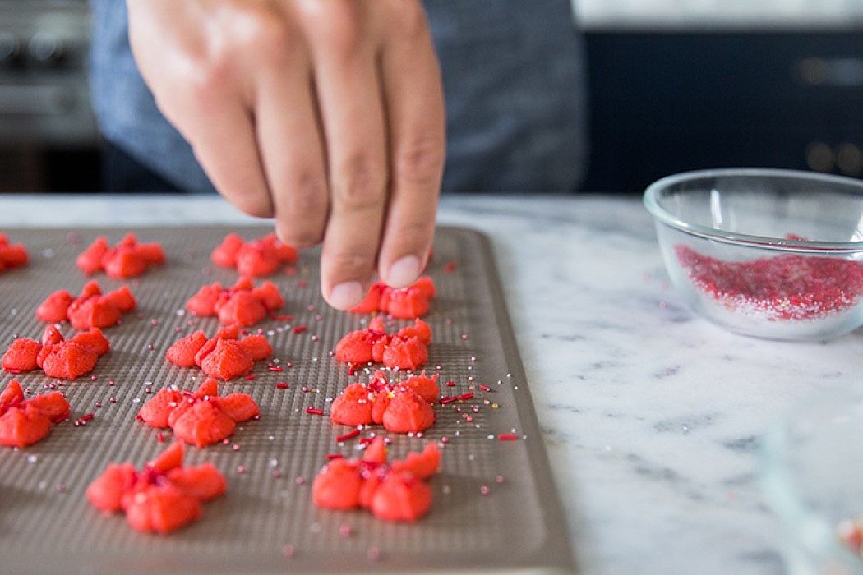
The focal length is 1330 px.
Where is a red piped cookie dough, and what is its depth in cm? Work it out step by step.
Pixel: (157, 491)
Edges: (88, 497), (226, 485)
Size in pixels = √((226 - 88)² + (497 - 485)²) = 139 px
Actual size ≈ 3.9 cm
Distance = focal length × actual size / size in pixels = 1330 × 3.9 / 139 = 37.3 cm
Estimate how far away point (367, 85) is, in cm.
35.0
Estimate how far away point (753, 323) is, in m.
0.478
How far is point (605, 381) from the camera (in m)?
0.452
